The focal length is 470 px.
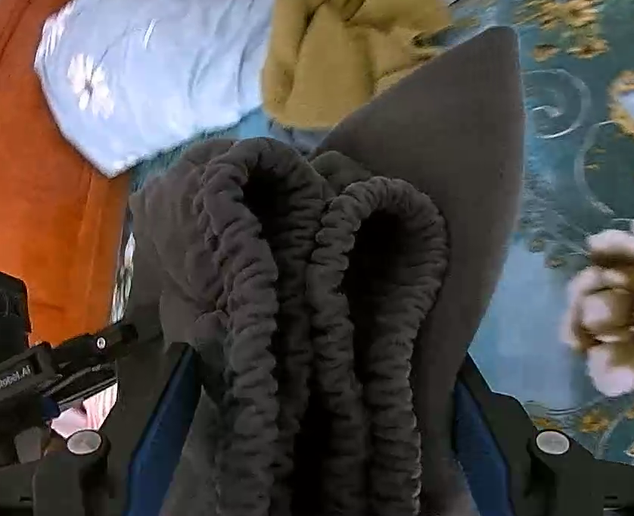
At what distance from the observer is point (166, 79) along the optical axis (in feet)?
2.997

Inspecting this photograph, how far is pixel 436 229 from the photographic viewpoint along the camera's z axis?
0.108 m

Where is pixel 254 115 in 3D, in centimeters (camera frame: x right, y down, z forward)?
(-12.2, -27.6, 86.9)

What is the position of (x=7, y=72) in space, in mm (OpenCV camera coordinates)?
(-910, -531, 1061)

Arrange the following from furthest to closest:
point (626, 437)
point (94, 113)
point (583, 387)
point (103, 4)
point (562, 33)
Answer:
point (94, 113)
point (103, 4)
point (562, 33)
point (583, 387)
point (626, 437)

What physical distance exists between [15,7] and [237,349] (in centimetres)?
163.0

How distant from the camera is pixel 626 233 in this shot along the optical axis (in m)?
0.357

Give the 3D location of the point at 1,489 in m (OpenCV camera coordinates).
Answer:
(-0.059, 0.045, 0.064)

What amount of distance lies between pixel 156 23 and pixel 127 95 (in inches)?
7.45

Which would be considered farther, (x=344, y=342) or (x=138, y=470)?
(x=344, y=342)

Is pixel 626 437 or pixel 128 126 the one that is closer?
pixel 626 437

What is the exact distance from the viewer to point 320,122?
59.5cm

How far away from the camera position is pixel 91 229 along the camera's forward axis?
3.852 ft

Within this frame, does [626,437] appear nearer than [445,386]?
No

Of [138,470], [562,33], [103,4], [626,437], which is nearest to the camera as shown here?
[138,470]

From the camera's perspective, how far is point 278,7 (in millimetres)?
605

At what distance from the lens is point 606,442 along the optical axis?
1.073 ft

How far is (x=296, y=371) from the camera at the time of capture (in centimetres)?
9.8

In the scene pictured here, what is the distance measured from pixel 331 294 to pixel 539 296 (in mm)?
376

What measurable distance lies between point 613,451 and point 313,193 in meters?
0.381

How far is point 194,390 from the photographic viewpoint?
10.8 centimetres

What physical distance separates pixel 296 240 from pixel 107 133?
1153mm

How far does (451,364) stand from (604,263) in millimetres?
354
